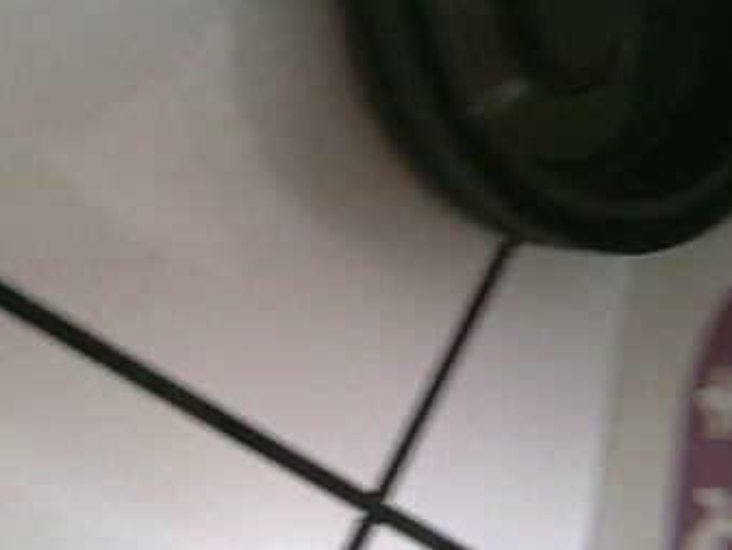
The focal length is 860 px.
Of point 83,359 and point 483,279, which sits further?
point 483,279

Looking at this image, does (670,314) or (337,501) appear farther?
(670,314)

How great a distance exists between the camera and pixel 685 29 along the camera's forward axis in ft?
0.53

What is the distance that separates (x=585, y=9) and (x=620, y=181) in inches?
1.20

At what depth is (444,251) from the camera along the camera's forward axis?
15.8cm

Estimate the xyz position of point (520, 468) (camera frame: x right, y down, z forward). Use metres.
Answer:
(0.030, 0.037, 0.165)

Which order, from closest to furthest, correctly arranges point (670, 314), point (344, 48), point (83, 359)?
point (83, 359) < point (344, 48) < point (670, 314)

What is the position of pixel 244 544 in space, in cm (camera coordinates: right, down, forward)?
(-2.0, 4.4, 13.9)

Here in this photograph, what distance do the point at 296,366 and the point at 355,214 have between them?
28 mm

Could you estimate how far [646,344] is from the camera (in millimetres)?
174

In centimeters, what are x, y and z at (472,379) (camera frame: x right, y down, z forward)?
(2.0, 1.9, 16.1)

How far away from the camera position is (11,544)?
4.84 inches

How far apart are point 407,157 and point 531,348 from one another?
0.169 ft

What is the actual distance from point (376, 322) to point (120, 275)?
0.149 ft

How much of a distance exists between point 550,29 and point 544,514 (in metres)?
0.09

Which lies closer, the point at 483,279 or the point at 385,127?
the point at 385,127

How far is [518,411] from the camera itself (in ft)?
0.54

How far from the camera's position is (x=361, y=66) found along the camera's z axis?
0.13 meters

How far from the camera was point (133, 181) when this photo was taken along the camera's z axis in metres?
0.13

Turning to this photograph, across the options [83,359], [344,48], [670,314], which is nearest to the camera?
[83,359]

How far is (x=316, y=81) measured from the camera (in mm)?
147

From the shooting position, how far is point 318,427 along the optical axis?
5.74 inches
